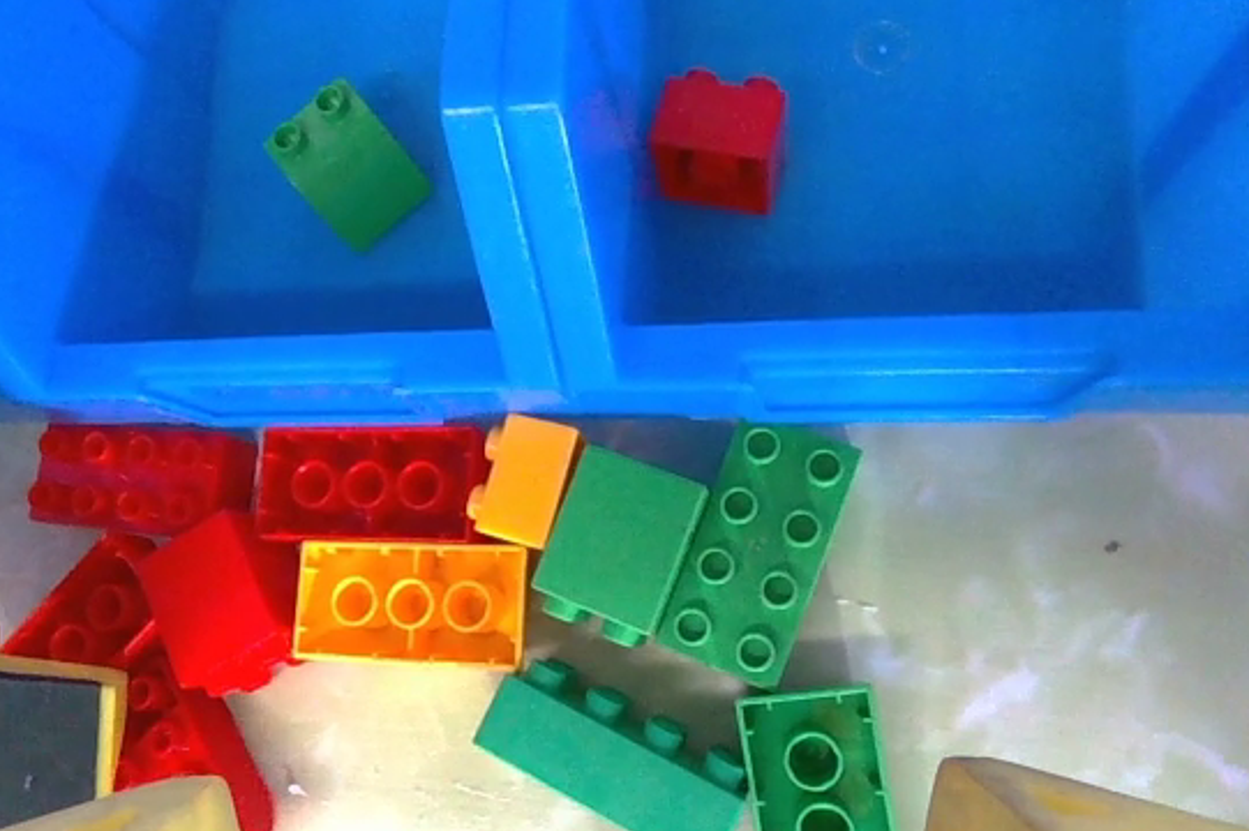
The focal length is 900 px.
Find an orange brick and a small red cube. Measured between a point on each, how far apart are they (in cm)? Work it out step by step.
Orange brick: pixel (409, 605), depth ≈ 24.0 cm
Small red cube: pixel (716, 137), depth ≈ 22.9 cm
Offset across the image ≈ 14.5 cm
Depth offset = 24.0 − 22.9 = 1.1 cm
Total distance = √(offset across the image² + depth offset²) = √(14.5² + 1.1²) = 14.5 cm
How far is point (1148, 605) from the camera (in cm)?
21.8
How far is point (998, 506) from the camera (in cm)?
23.0
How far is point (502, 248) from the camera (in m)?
0.18
